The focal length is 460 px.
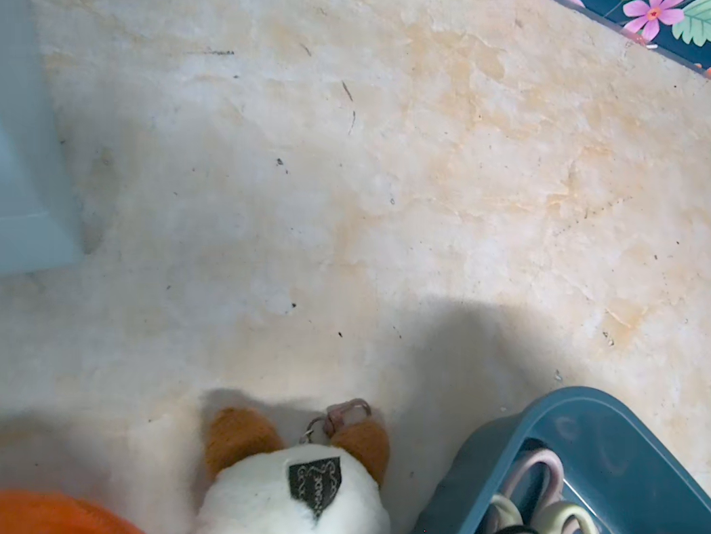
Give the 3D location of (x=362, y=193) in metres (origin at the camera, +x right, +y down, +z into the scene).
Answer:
(0.007, -0.037, 0.257)

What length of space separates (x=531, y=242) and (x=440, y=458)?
0.470 feet

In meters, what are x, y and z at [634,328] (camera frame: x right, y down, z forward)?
(0.198, 0.040, 0.289)

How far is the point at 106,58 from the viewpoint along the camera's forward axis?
240mm

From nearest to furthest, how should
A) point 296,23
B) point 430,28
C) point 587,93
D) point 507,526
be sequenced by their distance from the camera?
1. point 507,526
2. point 296,23
3. point 430,28
4. point 587,93

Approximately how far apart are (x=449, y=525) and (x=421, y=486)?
5.6cm

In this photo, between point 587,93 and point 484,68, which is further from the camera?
point 587,93

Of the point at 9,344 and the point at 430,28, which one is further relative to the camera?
the point at 430,28

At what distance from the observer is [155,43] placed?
9.86 inches

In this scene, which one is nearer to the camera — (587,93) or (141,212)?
(141,212)

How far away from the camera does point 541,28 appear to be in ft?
1.164

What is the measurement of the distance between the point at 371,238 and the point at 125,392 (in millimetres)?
127

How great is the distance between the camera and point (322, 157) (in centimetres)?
25.7

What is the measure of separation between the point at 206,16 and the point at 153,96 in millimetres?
55

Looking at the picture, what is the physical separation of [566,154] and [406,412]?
22.1 centimetres

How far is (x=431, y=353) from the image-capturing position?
238 mm

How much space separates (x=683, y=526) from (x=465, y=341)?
14.1cm

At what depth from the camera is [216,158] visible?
24.0 cm

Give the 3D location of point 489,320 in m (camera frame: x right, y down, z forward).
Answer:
(0.079, 0.030, 0.255)

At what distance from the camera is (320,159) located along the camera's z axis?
256 millimetres

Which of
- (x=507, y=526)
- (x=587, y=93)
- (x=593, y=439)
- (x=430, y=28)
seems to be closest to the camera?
(x=507, y=526)

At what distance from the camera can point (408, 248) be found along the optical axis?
255 mm

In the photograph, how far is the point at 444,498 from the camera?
0.617ft
